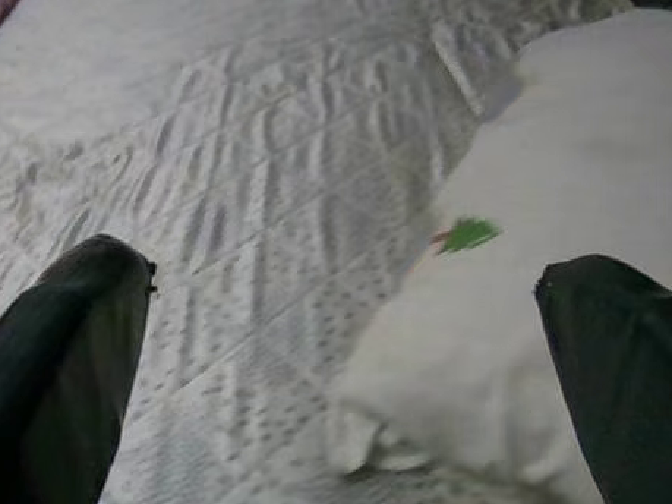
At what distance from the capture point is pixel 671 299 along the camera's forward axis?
0.264 ft

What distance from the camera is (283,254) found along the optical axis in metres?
0.603

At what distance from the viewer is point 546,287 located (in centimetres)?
10.6

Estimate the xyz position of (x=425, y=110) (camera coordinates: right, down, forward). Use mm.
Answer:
(114, -182, 782)

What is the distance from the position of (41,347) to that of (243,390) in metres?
0.445

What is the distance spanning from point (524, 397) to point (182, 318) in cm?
31.7

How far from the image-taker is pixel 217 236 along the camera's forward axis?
2.052 ft

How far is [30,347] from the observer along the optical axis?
6.2cm

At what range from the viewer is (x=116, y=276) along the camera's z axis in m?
0.087

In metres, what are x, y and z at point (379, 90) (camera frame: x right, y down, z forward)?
(0.059, -0.220, 0.820)

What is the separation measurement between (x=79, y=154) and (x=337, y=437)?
514 mm

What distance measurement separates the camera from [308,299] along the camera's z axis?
55.9cm

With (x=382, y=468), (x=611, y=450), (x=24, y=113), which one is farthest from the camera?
(x=24, y=113)

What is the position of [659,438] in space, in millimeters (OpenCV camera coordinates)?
(39, 23, 75)

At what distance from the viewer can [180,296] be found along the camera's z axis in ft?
1.859

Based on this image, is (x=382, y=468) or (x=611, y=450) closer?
(x=611, y=450)

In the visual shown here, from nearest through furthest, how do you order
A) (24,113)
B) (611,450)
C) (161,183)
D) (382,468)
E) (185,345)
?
(611,450)
(382,468)
(185,345)
(161,183)
(24,113)

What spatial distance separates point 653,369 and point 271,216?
0.583 metres

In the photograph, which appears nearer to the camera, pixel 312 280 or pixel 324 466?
pixel 324 466

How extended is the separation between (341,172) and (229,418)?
0.329 metres

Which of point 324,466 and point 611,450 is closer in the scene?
point 611,450

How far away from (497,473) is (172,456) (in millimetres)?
239

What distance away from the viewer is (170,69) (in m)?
0.884
